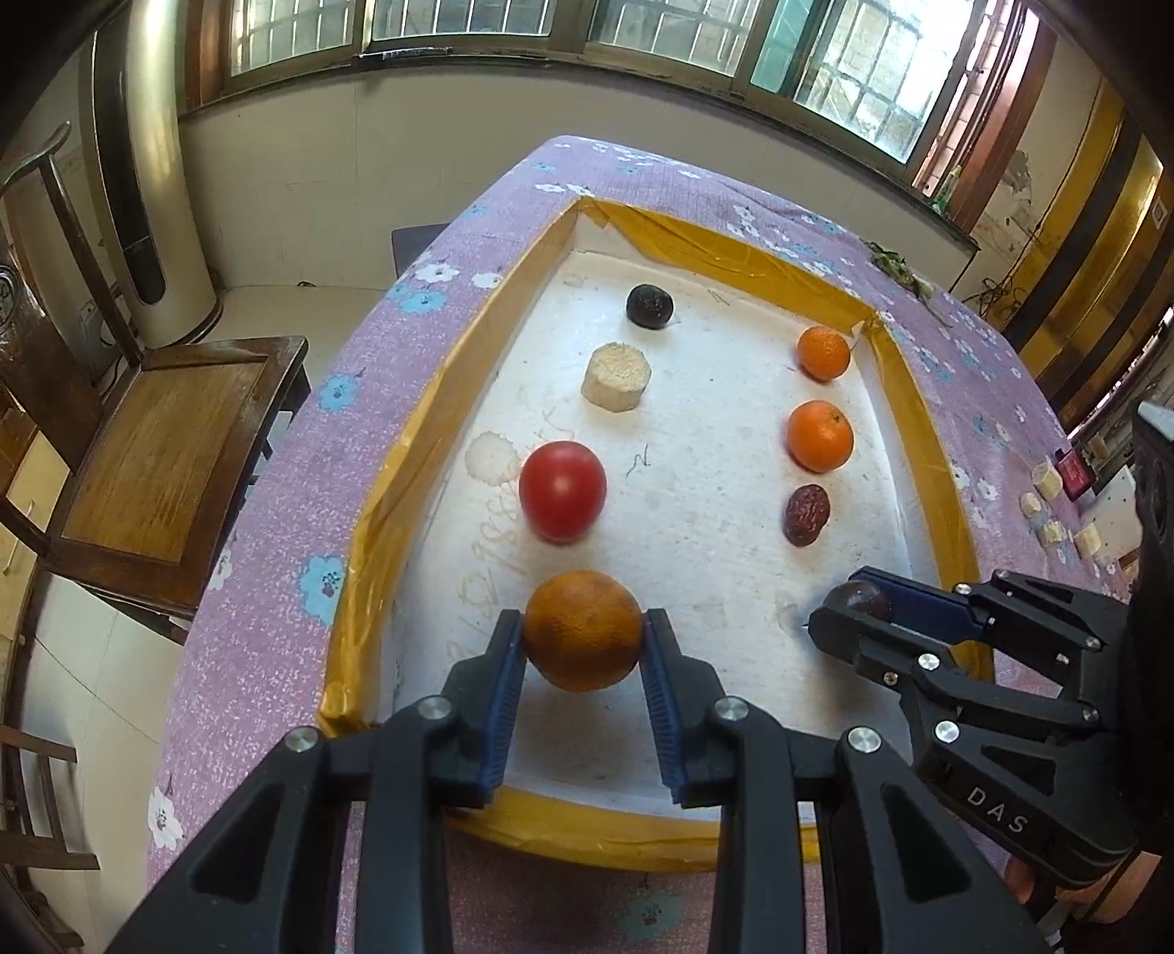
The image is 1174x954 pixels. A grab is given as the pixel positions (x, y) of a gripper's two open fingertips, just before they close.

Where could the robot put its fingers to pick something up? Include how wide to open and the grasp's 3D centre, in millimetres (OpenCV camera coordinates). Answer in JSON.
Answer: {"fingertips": [[586, 294], [704, 333]], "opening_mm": 70, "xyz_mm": [37, -107, 234]}

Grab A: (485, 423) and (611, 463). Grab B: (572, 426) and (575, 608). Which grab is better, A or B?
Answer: B

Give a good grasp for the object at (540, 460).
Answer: [[487, 484], [626, 525]]

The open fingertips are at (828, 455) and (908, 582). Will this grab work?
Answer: No

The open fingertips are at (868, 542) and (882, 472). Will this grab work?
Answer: No

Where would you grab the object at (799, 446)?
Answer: [[770, 407], [850, 487]]

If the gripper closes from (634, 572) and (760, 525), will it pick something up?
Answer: No

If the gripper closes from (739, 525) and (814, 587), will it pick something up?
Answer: No

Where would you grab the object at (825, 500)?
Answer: [[767, 487], [834, 548]]

